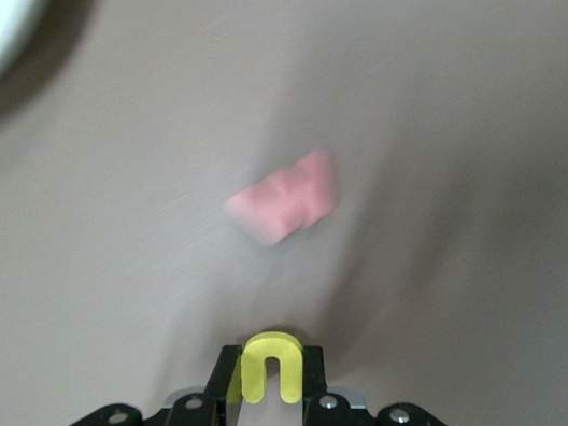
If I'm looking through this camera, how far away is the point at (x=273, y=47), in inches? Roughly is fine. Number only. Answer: 6
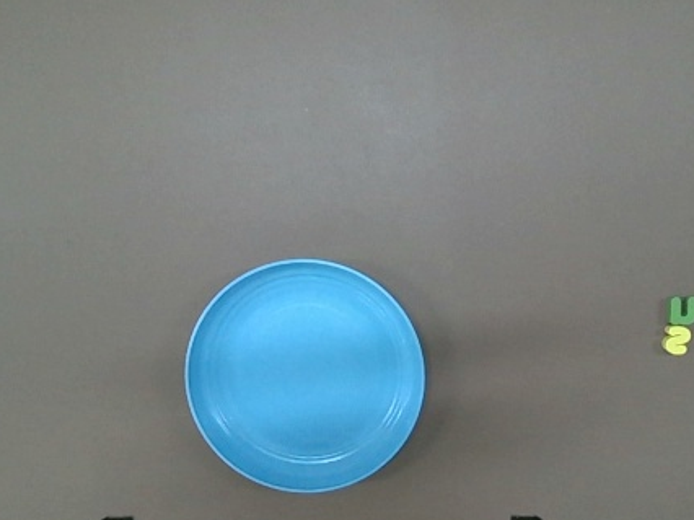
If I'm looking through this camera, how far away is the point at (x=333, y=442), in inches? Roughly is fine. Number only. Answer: 21
